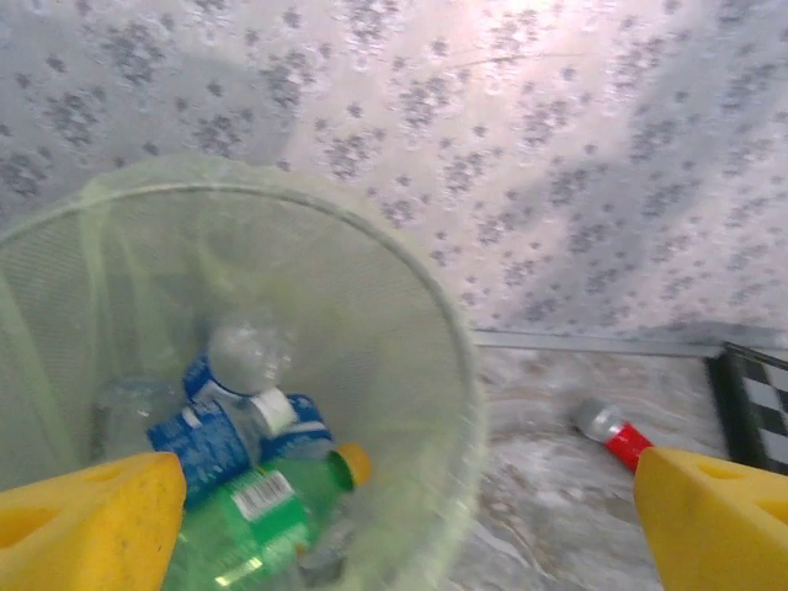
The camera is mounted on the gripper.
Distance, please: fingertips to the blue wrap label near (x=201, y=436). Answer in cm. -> approximately 25.6 cm
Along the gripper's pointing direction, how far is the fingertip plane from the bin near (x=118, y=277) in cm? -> approximately 21.1 cm
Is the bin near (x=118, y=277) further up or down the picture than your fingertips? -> up
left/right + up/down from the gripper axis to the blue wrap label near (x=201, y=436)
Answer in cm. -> left 13.1 cm, then down 14.2 cm
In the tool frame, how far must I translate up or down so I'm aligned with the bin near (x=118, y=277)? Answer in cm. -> down 5.0 cm
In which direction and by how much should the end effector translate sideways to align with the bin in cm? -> left 18.3 cm
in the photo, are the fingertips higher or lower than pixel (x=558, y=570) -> higher
